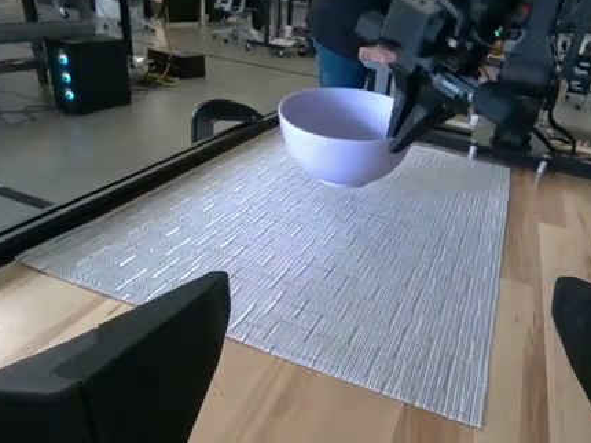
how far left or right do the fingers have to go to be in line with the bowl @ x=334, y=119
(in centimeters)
4 left
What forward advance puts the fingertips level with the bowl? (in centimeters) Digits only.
44
